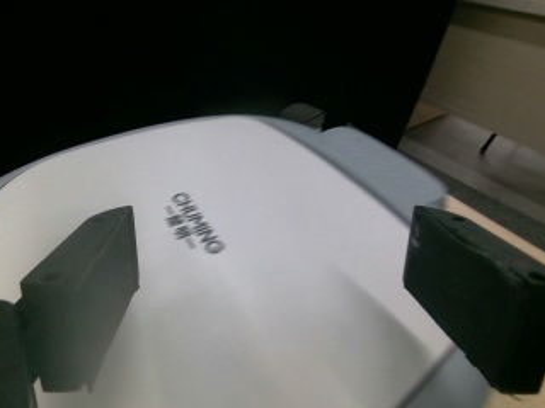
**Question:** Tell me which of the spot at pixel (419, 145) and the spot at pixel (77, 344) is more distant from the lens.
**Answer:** the spot at pixel (419, 145)

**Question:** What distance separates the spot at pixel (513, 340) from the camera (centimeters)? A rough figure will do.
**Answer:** about 7 cm

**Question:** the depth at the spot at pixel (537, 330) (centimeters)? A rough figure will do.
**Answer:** about 7 cm

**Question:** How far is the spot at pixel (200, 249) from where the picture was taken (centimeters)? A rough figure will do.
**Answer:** about 14 cm

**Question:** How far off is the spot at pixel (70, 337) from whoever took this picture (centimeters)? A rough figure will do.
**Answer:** about 6 cm

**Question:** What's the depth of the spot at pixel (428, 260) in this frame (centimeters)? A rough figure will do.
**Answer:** about 9 cm

